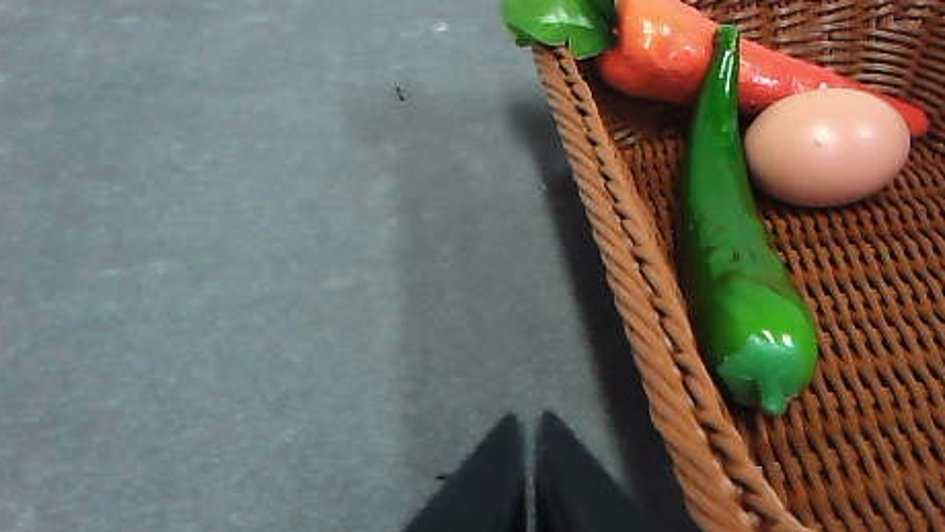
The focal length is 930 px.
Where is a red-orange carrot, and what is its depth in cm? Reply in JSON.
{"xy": [660, 58], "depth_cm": 36.6}
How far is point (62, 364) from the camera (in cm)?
31.8
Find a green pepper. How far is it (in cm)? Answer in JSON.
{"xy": [754, 327], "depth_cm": 25.0}
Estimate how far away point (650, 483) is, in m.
0.267
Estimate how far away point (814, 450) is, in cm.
26.1
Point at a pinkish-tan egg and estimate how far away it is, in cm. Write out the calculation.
Position in the image: (828, 146)
Endpoints: (744, 147), (909, 147)
Size in the image = 909 - 744 = 165 px
True size ≈ 5.8 cm
Depth = focal length × true size / size in the image = 930 × 5.8 / 165 = 32.7 cm
